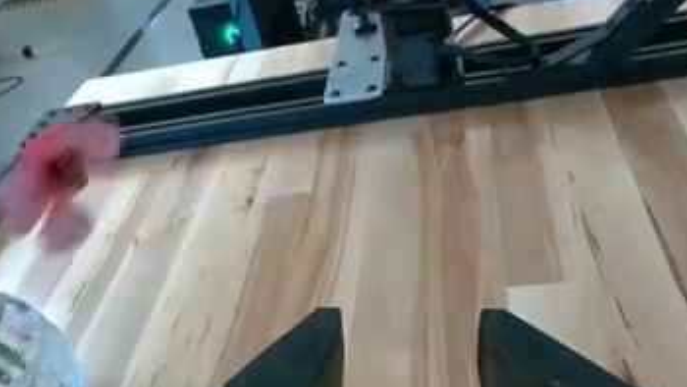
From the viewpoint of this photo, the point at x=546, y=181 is 42 cm away.
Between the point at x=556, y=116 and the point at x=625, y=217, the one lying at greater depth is the point at x=556, y=116.
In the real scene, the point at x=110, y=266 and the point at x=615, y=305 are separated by 34 cm, point to point.
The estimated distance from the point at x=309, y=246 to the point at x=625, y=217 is 20 cm.
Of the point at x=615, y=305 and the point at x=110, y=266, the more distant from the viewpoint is the point at x=110, y=266.
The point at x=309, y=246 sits 42 cm from the camera.
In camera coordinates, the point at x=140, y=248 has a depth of 46 cm.
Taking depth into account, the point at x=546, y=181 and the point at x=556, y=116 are 8 cm apart.
